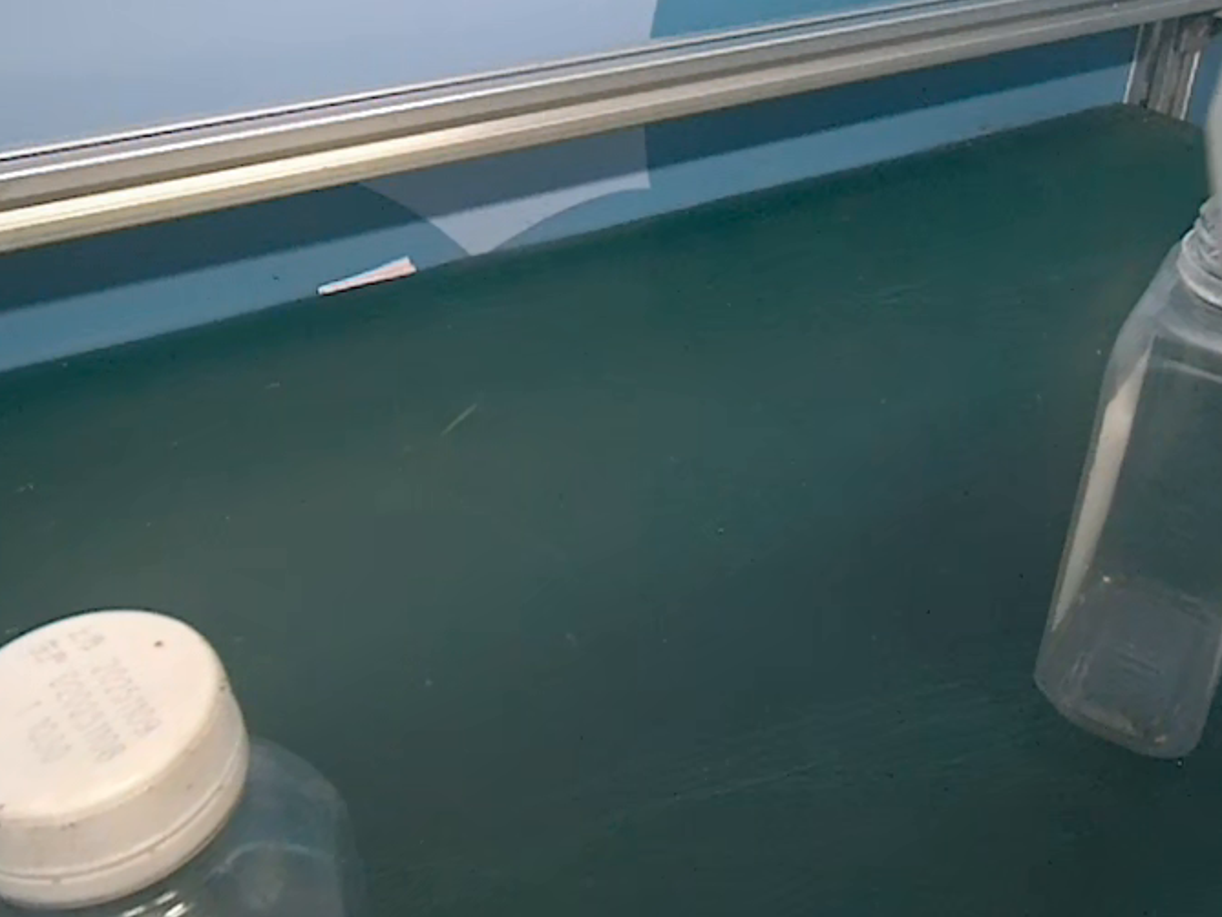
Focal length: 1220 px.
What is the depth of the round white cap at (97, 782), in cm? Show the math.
True size ~ 3.9 cm
Endpoints: (39, 629), (138, 889)
Size in the image = sqrt((138 - 39)**2 + (889 - 629)**2) = 278 px
Distance = focal length * true size / size in the image = 1220 * 3.9 / 278 = 17.1 cm
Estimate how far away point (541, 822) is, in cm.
35.2
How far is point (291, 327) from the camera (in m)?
0.531
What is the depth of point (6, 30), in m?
0.487
